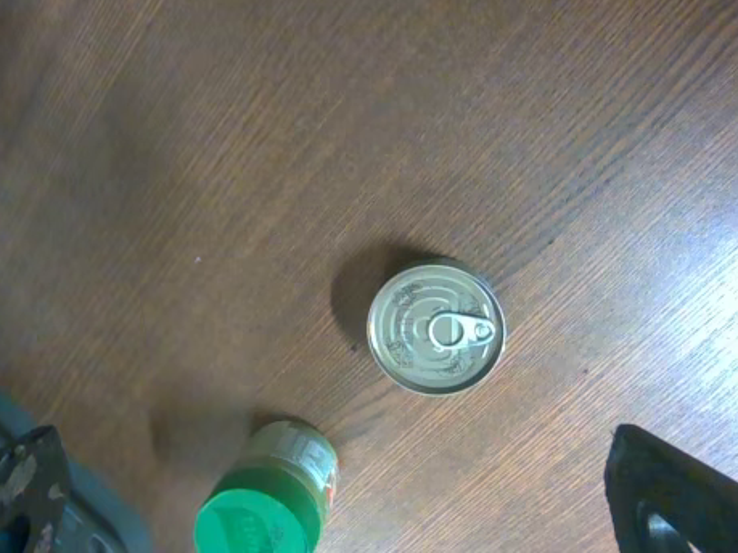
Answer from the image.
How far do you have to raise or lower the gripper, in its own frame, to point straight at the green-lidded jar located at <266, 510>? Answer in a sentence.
The TCP, moving up or down in the end effector's frame to center on the green-lidded jar located at <266, 510>, needs to go 16.2 centimeters down.
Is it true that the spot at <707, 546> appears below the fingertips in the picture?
Yes.
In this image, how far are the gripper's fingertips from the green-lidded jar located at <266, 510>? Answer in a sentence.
The fingertips are 20.7 centimeters from the green-lidded jar located at <266, 510>.
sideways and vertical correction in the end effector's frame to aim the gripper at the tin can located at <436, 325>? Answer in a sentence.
Aligning the claw with the tin can located at <436, 325> in gripper coordinates takes 5.2 centimeters right and 8.2 centimeters down.
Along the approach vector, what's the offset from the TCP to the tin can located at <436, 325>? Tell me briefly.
17.8 centimeters or so.
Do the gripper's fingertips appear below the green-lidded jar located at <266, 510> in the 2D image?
No.
